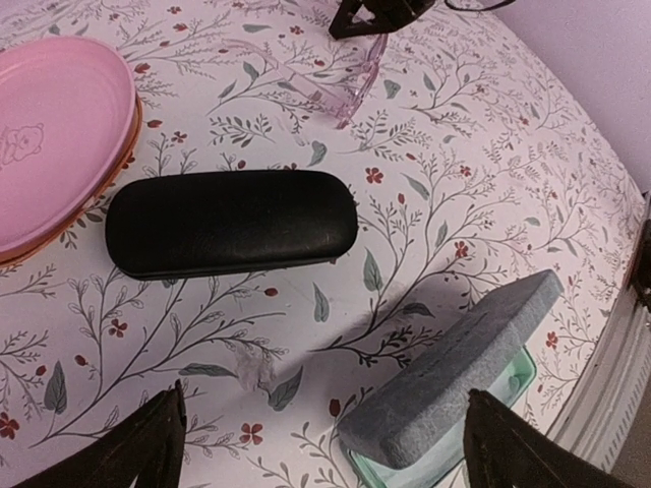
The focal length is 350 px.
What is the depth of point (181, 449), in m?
0.090
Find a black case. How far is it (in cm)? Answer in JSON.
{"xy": [199, 224], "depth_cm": 19.0}
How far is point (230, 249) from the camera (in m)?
0.191
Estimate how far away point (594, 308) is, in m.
0.302
